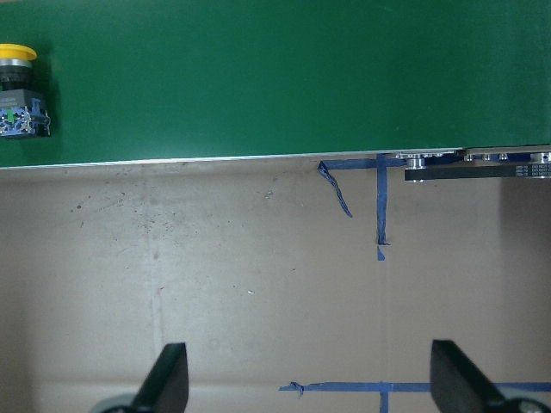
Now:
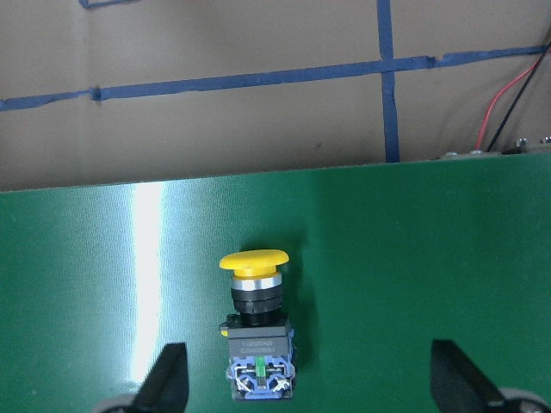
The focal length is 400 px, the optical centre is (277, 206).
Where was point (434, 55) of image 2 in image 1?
out of view
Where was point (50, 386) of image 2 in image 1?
[125, 138]
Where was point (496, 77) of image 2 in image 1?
out of view
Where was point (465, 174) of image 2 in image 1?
out of view
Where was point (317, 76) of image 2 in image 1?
out of view
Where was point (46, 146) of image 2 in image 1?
out of view
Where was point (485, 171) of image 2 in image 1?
out of view
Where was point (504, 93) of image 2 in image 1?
out of view
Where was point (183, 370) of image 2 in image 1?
on the gripper
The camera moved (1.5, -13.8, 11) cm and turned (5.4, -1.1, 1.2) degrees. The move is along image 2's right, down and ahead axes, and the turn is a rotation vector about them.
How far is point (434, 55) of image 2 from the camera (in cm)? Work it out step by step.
Match in image 1: out of view, so can't triangulate
Depth by eye ≈ 30.3 cm
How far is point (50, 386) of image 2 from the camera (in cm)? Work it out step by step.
Match in image 1: (125, 138)
Lens distortion: small
Corrected for the turn = (125, 138) rotated by (-5.4, 1.1, -1.2) degrees = (134, 180)
Disparity in y = 180 − 386 = -206 px
Pixels from centre = 180 − 206 = -26 px
Depth = (focal length × move down − pixels from centre × move ahead) / disparity = (400 × (-13.8) − (-26) × 11) / (-206) = (-5520 − (-286)) / (-206) = -5234 / (-206) = 25.4 cm
